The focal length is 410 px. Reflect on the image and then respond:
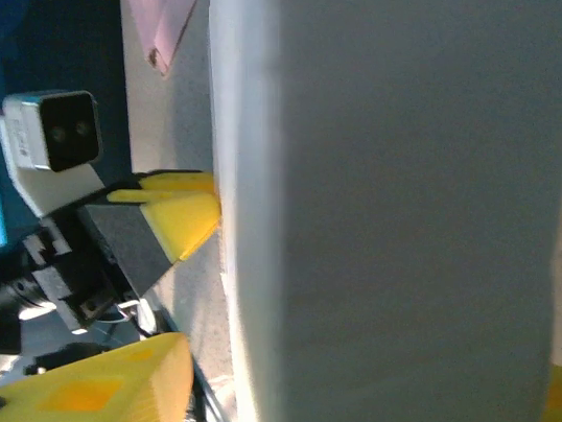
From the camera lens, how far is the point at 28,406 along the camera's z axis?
0.209ft

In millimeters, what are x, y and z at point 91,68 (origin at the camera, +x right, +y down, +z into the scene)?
(-314, -237, 680)

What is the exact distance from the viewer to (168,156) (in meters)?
0.447

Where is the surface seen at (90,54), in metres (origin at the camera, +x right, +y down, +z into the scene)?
(-0.314, -0.257, 0.675)

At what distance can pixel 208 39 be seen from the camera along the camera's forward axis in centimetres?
29.6

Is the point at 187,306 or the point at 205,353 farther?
the point at 187,306

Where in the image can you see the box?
[399, 208]

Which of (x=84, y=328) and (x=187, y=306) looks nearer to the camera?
(x=84, y=328)

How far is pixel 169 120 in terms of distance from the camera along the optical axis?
424 mm

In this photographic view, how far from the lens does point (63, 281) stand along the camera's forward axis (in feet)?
0.721

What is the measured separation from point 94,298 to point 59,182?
73 millimetres

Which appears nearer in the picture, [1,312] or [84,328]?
[84,328]

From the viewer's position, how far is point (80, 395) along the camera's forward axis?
0.074 meters

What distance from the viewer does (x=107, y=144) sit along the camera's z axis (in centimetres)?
71.8

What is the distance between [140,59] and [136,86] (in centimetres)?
5.7

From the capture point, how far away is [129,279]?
0.738 ft

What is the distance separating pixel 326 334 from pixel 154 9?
15.55 inches

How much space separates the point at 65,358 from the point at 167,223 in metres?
0.341
